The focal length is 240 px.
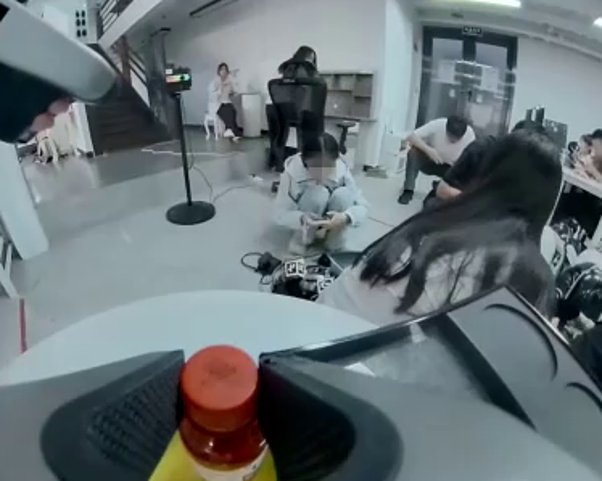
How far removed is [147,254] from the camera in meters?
1.355

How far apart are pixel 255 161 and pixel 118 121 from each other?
2.699m

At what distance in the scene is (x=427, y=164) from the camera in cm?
242.3

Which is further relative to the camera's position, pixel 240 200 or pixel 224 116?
pixel 224 116

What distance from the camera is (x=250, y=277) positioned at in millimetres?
1338

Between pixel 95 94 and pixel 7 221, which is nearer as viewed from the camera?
pixel 95 94

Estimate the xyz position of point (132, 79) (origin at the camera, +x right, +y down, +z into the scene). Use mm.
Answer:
(-3418, -3616, 3802)

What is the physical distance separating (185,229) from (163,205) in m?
0.571

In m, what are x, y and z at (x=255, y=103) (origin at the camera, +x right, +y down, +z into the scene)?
(-0.619, -2.158, 3.482)

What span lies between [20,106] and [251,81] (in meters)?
4.327

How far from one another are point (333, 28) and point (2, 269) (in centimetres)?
412.5

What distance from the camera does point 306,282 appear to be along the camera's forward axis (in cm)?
111.5

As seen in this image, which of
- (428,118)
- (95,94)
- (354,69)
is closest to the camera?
(95,94)

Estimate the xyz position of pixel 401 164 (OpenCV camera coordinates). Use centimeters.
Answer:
(148.5, -105.9, 352.0)

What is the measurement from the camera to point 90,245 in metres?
1.324

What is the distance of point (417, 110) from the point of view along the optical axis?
187.80 inches

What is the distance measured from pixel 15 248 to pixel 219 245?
159.0 centimetres

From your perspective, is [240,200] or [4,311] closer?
[4,311]

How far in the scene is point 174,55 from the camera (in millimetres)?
3949

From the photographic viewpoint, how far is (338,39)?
105.83 inches

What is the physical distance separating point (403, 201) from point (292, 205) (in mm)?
1572

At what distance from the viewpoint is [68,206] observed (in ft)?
4.428

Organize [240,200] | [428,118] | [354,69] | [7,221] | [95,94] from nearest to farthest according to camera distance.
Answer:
[95,94]
[7,221]
[240,200]
[354,69]
[428,118]
